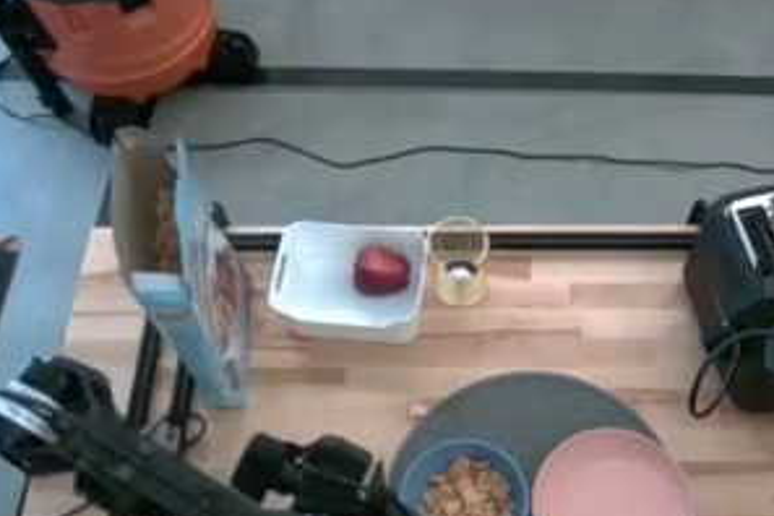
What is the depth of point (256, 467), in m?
0.816
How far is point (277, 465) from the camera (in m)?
0.811
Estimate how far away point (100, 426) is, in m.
0.634
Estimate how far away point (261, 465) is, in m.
0.813
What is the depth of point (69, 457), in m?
0.625
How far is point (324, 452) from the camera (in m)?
0.774
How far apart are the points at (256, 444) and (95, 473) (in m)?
0.196
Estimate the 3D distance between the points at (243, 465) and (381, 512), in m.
0.144
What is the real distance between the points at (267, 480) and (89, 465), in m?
0.216
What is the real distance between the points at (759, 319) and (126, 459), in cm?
58.5
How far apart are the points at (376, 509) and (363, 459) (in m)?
0.080
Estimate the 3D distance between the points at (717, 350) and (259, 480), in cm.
49.9
